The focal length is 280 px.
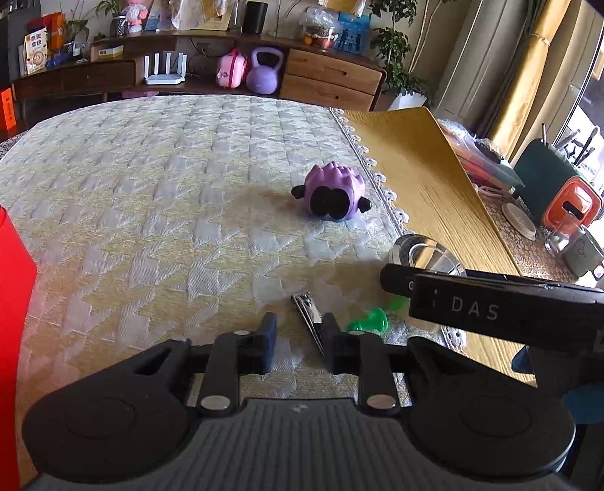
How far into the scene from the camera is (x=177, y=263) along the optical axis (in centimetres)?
18.6

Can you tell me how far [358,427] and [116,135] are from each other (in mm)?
382

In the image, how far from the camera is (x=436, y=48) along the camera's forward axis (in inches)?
46.75

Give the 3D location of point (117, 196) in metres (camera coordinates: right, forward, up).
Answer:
(-0.164, 0.214, 0.051)

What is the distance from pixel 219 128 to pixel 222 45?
5.132 ft

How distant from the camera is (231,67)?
1216 mm

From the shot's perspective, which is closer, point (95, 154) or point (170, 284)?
point (170, 284)

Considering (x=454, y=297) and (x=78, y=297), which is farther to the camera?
(x=78, y=297)

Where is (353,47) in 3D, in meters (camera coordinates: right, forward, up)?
(0.333, 1.365, 1.241)

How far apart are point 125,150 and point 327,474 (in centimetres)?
33.5

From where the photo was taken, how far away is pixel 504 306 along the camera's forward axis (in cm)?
7.7

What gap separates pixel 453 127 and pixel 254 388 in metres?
0.530

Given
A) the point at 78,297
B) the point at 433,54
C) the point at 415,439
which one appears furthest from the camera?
the point at 433,54

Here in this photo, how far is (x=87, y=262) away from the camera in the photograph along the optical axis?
16.5 centimetres

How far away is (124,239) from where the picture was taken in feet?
0.614

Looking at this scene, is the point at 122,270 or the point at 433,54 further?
the point at 433,54

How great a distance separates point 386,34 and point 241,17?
0.841m

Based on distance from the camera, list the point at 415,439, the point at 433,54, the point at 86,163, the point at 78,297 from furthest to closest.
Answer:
1. the point at 433,54
2. the point at 86,163
3. the point at 78,297
4. the point at 415,439

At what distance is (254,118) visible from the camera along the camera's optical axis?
0.369m

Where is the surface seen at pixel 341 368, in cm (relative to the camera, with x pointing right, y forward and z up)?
(1.5, 9.3, -4.1)

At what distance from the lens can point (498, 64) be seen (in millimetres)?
997

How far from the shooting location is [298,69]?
1230 mm

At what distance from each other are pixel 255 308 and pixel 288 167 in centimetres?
17.5
